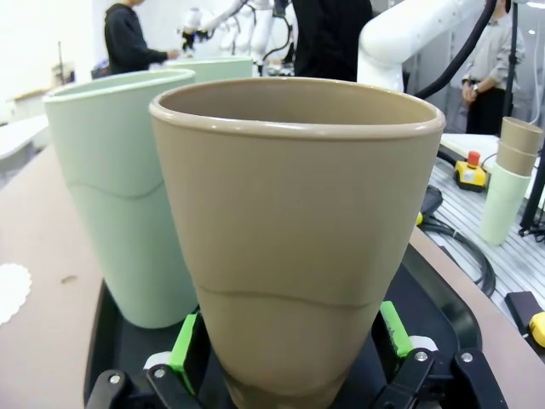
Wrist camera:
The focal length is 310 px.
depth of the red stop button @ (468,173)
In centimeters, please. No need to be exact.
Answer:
71 centimeters
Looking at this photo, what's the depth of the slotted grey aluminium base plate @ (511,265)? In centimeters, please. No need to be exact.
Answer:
46 centimeters
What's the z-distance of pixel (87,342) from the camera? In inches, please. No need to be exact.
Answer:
7 inches
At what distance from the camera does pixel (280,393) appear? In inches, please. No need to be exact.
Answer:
4 inches
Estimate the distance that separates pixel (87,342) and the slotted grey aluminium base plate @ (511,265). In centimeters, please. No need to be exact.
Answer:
65 centimeters
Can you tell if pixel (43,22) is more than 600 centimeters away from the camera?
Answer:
no
